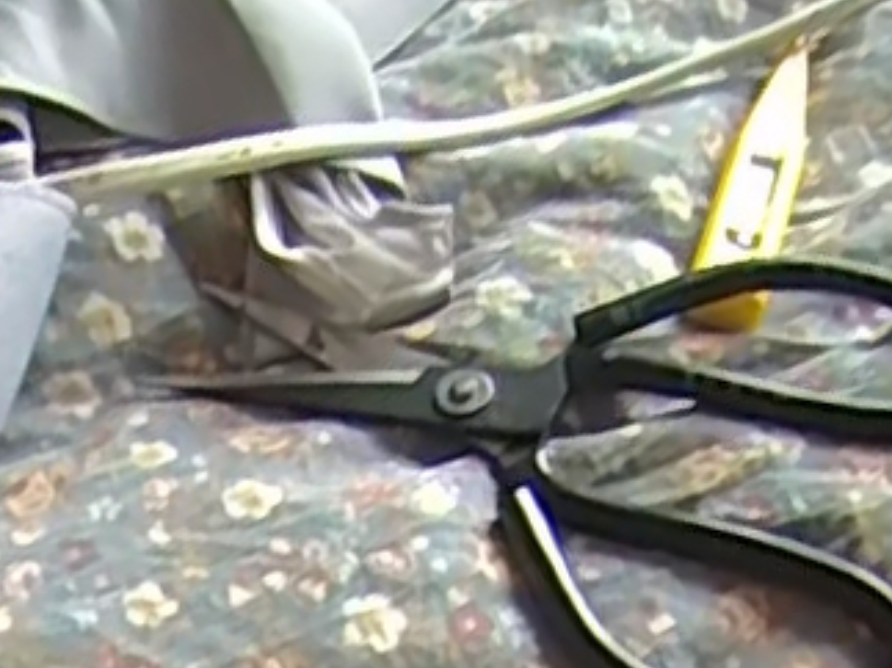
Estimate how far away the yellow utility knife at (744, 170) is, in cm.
41.7
